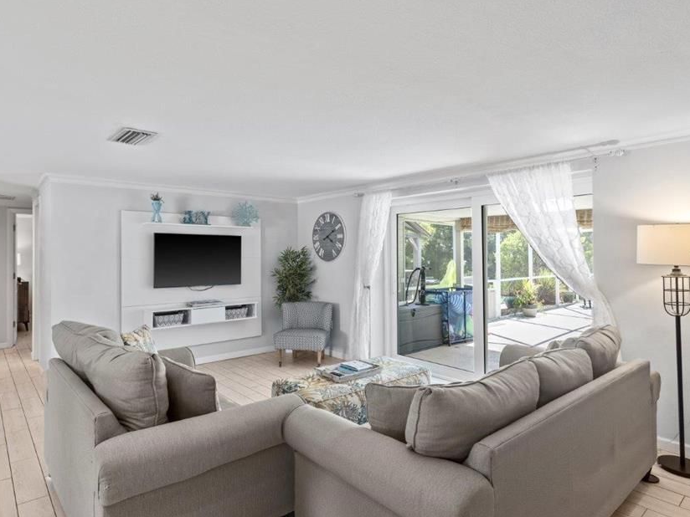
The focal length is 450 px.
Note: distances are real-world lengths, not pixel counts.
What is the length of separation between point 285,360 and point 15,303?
14.4ft

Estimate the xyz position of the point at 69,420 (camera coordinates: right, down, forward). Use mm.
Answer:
(-1312, 772, 2074)

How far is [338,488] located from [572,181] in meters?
3.28

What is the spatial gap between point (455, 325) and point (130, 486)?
3.92 m

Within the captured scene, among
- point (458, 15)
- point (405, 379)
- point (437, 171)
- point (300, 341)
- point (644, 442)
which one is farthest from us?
point (300, 341)

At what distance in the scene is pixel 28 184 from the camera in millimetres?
4941

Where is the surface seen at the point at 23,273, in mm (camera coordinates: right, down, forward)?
(-6250, 285, 8375)

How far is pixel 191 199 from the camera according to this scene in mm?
5526

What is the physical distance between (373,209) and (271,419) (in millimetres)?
3703

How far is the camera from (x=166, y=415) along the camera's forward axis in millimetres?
1915

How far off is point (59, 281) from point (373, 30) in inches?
172

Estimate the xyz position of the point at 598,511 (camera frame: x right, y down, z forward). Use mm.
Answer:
(1166, 1169, 2122)

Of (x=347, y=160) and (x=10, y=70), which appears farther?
(x=347, y=160)

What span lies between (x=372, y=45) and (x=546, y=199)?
2610mm

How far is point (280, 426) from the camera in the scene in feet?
6.66

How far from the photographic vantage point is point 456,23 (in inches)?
67.0

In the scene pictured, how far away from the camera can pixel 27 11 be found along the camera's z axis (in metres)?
1.52

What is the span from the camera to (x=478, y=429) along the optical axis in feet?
5.26

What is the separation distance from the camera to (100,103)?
244cm

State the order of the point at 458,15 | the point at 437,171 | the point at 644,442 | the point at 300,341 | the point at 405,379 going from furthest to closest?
1. the point at 300,341
2. the point at 437,171
3. the point at 405,379
4. the point at 644,442
5. the point at 458,15

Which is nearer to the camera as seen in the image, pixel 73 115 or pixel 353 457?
pixel 353 457

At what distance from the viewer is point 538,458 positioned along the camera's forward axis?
1.69 meters

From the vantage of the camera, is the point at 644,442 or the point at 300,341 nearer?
the point at 644,442
